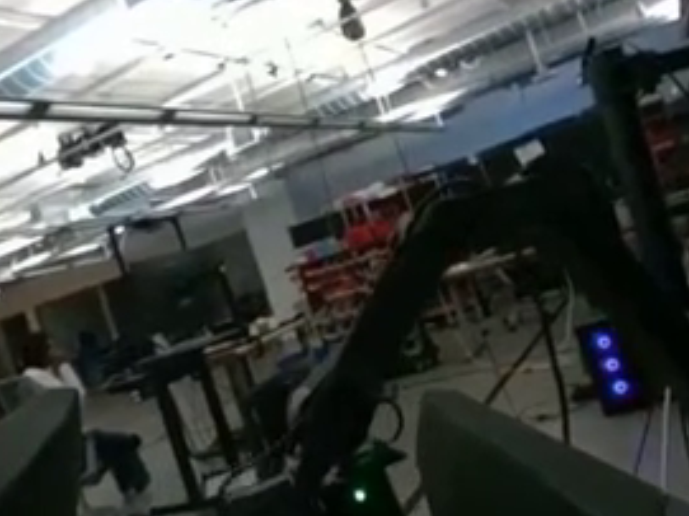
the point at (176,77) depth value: 17 feet
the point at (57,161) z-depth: 16 feet
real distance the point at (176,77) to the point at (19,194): 4 feet
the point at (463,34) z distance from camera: 19 feet
